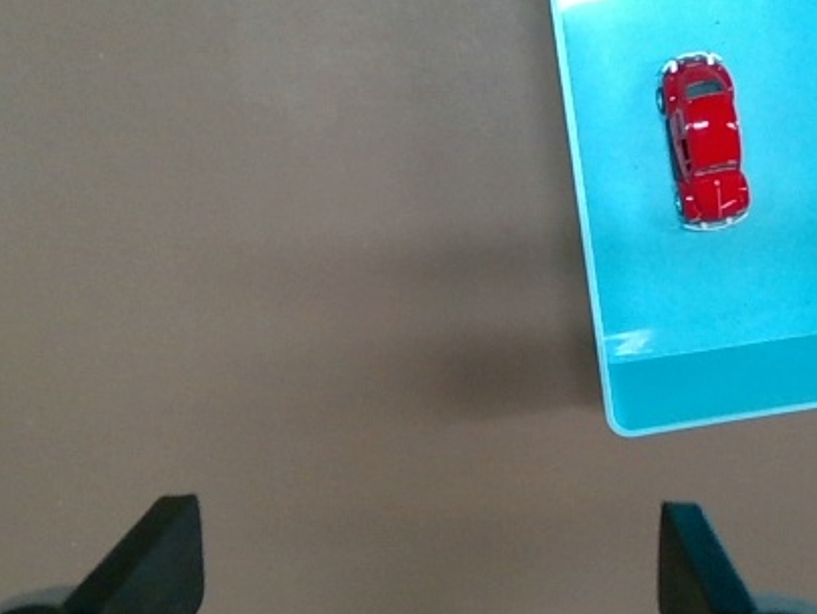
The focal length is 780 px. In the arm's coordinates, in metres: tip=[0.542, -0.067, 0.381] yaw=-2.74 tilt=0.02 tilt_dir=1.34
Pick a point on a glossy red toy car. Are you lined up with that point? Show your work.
Glossy red toy car: at (696, 91)
Where the gripper would land: (475, 250)
Gap right in the image ≈ 0.141 m
Gap up in the image ≈ 0.105 m
Image right, in the arm's axes = (cos(yaw), sin(yaw)) = (cos(-2.74), sin(-2.74)) = (-0.920, -0.391)
Image up, in the arm's axes = (-sin(yaw), cos(yaw)) = (0.391, -0.920)
Move = gap right × image right + gap up × image up = 0.141 × (-0.920, -0.391) + 0.105 × (0.391, -0.920) = (-0.089, -0.152) m
Goal = tip + move = (0.542, -0.067) + (-0.089, -0.152) = (0.453, -0.219) m
Length of the move = √((-0.089)² + (-0.152)²) = 0.176 m
Lined up (within 0.02 m)? 0.176 ≥ 0.02, so no
